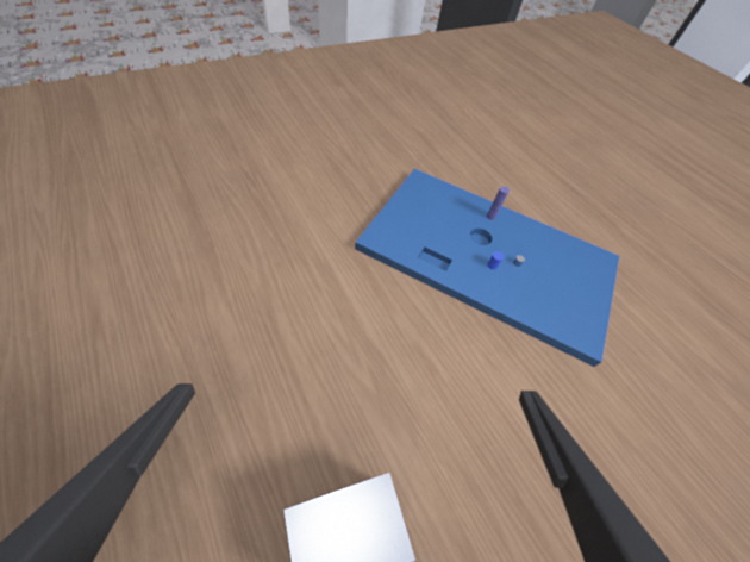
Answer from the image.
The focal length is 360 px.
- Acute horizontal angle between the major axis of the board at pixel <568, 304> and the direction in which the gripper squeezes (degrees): 27
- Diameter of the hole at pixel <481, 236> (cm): 1.9
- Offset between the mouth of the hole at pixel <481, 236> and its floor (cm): 0.7
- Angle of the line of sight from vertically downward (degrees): 35
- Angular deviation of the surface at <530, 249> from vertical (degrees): 90
